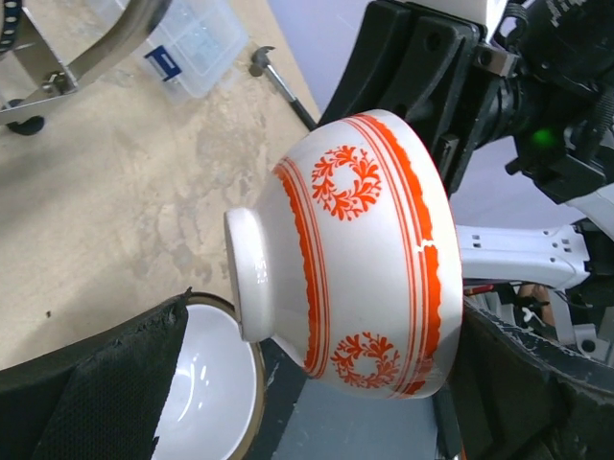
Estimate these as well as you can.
The bowl at <342, 244> has a width of 7 centimetres.
The bowl at <342, 244> has a depth from the camera of 12 centimetres.
